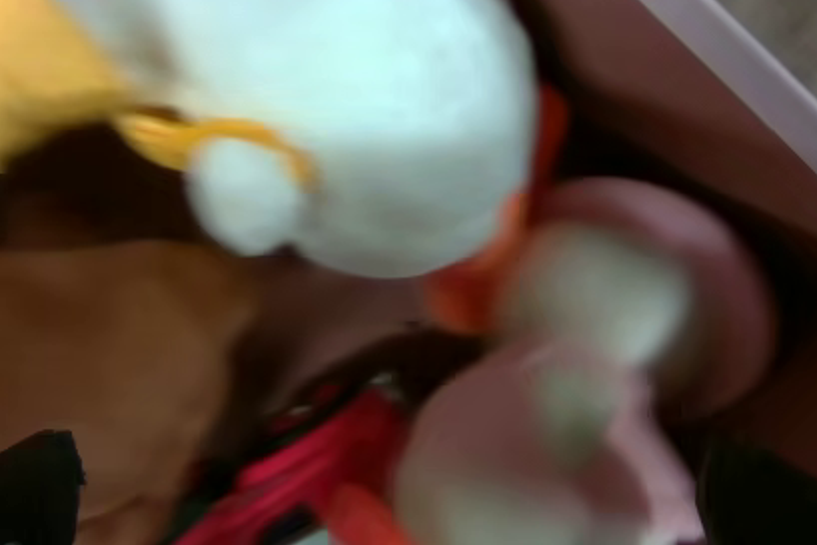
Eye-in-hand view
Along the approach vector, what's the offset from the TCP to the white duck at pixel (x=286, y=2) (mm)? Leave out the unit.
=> 49
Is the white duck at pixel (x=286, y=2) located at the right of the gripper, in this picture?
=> No.
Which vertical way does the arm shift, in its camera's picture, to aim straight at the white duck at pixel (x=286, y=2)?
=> up
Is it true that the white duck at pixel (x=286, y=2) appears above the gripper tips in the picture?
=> Yes.
